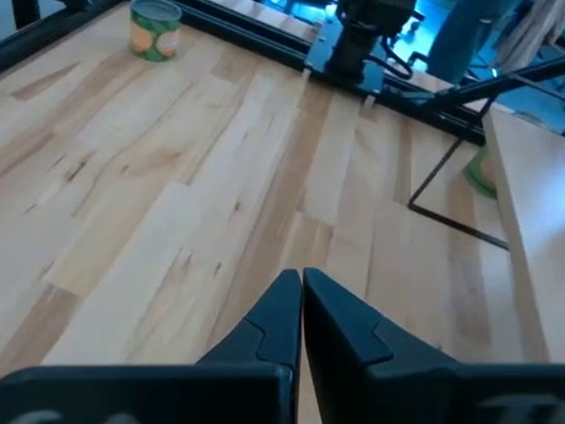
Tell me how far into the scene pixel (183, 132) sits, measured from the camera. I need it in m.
Around 0.455 metres.

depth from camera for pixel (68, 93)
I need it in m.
Around 0.438 metres.

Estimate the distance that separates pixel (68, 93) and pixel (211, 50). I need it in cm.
Around 23.4 centimetres.

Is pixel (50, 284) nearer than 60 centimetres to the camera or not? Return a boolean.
True

